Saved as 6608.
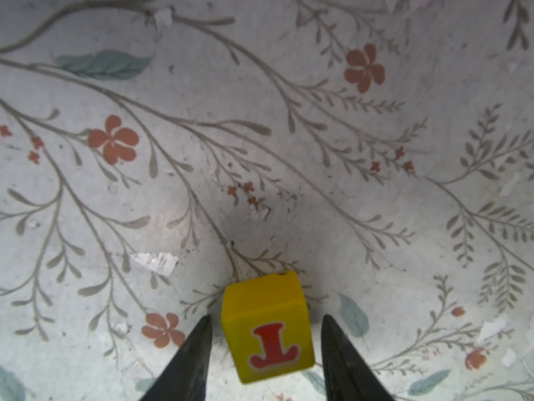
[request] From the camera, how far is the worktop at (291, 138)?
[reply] I'd estimate 3.2 in.
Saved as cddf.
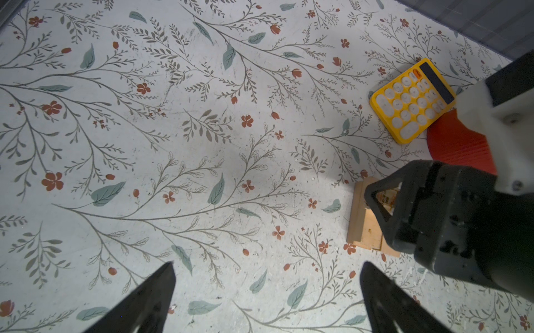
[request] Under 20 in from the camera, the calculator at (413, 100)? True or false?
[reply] true
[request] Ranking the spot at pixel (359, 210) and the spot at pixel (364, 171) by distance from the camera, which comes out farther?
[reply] The spot at pixel (364, 171) is further.
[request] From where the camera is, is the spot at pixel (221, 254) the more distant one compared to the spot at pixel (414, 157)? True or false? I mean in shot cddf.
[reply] false
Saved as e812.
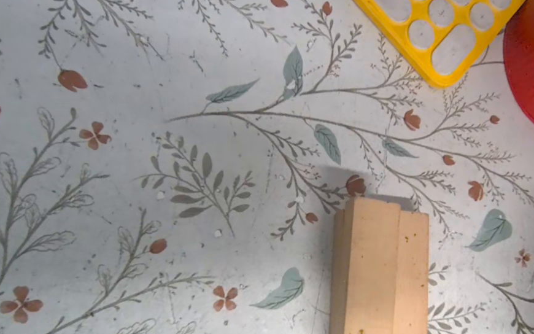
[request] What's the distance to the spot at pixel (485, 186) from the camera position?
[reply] About 9.3 in from the camera.
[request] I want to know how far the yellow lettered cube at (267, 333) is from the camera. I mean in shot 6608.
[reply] 3.1 in or so.
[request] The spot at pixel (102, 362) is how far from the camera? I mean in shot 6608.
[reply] 3.9 in from the camera.
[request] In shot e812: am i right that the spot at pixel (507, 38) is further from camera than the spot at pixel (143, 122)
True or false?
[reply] true
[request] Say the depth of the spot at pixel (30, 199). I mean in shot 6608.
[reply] Around 3.1 in.
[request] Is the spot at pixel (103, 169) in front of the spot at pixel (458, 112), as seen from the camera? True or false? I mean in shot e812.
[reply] true
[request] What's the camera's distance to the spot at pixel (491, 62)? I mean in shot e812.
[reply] Around 10.1 in.
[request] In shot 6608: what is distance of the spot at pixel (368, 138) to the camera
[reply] I'd estimate 3.3 in.
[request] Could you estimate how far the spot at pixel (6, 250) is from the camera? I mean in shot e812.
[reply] It's roughly 7.8 in from the lens.
